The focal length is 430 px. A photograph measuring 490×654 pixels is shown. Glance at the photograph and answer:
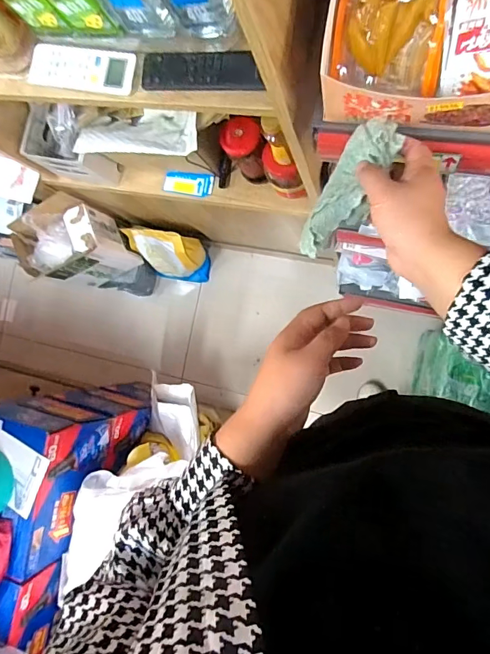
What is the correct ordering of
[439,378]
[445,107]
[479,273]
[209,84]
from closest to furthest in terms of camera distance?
[479,273], [445,107], [209,84], [439,378]

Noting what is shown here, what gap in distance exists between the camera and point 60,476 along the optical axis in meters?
0.900

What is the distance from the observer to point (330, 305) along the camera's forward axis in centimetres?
39.9

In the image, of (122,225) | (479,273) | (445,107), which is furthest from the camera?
(122,225)

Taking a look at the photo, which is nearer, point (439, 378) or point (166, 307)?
point (439, 378)

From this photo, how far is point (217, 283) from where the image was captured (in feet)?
4.797

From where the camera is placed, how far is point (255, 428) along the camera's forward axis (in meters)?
0.353

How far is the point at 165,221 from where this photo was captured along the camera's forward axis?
133.8cm

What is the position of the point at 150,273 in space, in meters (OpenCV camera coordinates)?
(-0.323, -0.181, 1.483)

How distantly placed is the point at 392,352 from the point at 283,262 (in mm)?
447

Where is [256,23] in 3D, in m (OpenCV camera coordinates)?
(0.009, -0.234, 0.336)

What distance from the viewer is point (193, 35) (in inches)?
18.57

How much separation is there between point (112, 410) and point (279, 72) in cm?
90.9

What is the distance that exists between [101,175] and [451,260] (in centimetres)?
76.7

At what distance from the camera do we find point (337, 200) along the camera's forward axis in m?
0.417

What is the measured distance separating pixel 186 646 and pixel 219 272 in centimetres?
130.9

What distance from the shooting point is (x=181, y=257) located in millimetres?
1325

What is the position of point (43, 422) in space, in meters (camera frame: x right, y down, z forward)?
(-0.428, 0.203, 0.916)

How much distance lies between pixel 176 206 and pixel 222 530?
101.6 cm

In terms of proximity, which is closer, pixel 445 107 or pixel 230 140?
pixel 445 107

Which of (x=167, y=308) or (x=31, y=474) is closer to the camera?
(x=31, y=474)

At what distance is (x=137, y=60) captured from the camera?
1.621 feet

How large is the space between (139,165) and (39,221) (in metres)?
0.442
